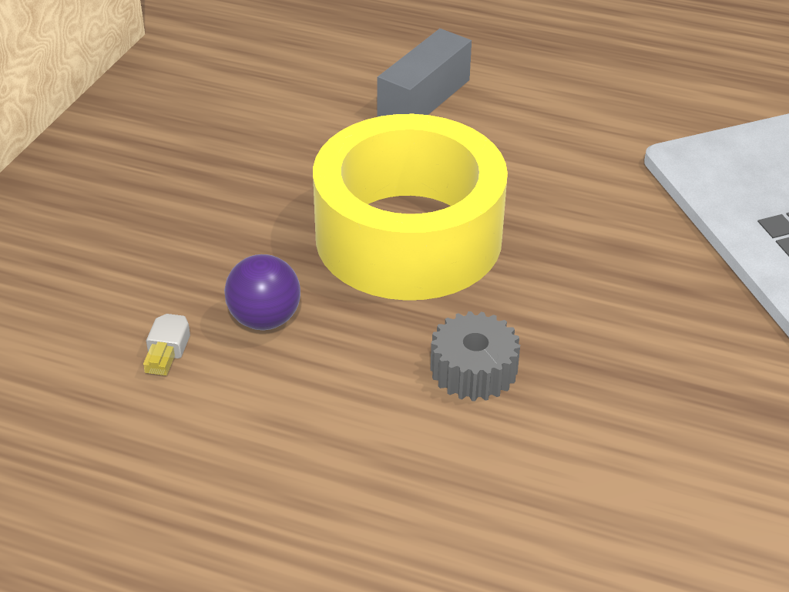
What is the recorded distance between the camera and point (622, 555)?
1.962 ft

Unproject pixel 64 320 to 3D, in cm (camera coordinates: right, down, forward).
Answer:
(-17.7, 1.3, 70.7)

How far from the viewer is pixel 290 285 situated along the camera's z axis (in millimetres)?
684

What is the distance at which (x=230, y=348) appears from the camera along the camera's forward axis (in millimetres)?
693

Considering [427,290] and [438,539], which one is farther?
[427,290]

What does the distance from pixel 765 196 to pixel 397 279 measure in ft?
0.747

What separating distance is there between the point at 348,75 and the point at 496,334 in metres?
0.279

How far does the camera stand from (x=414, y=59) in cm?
83.9

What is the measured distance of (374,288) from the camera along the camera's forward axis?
720 mm

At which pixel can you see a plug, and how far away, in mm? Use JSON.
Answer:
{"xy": [166, 343], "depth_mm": 679}

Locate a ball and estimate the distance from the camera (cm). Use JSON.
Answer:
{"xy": [262, 292], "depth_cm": 67.6}

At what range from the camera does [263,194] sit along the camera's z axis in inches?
31.01

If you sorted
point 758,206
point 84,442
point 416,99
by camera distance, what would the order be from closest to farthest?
point 84,442, point 758,206, point 416,99

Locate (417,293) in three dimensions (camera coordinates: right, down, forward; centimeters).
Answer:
(1.2, -0.1, 71.8)

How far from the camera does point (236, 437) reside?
648mm

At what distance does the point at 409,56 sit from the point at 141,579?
39.6 cm

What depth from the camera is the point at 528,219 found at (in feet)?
2.535

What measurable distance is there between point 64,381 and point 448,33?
1.149ft

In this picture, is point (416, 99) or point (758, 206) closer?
point (758, 206)
